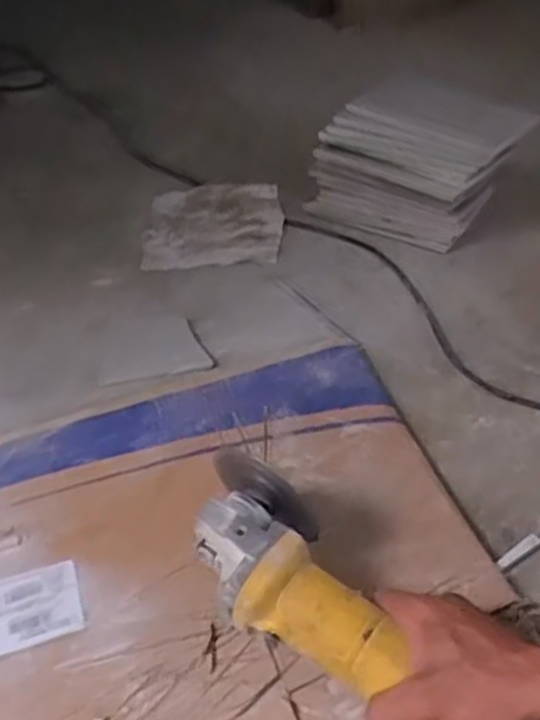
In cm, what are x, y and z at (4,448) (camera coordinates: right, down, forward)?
(-24.7, 8.3, 71.2)

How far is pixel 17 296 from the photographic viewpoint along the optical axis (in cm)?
91.3

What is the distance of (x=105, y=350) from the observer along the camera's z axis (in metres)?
0.833

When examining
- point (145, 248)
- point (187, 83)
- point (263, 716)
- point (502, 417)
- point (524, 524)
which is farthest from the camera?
point (187, 83)

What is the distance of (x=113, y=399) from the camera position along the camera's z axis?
0.769m

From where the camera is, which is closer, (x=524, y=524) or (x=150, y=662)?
(x=150, y=662)

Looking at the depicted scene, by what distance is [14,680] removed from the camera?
1.824 feet

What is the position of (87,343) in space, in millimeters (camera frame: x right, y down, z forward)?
(-201, -18, 842)

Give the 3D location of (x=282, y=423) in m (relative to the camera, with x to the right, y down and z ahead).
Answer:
(0.012, 0.061, 0.714)

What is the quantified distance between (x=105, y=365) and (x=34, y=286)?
7.17 inches

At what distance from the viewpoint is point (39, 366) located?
821mm

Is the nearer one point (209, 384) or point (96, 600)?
point (96, 600)

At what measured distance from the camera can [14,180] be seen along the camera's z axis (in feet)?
3.595

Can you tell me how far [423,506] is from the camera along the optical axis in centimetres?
63.9

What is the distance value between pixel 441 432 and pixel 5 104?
3.279ft

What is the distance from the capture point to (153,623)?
581 millimetres

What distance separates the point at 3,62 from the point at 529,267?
1.045m

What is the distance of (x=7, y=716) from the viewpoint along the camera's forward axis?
53.5cm

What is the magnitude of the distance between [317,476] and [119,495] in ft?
0.581

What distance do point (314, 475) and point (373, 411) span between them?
0.302 ft

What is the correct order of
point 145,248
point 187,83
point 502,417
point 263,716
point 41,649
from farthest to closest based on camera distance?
point 187,83 → point 145,248 → point 502,417 → point 41,649 → point 263,716

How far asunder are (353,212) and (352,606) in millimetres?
584
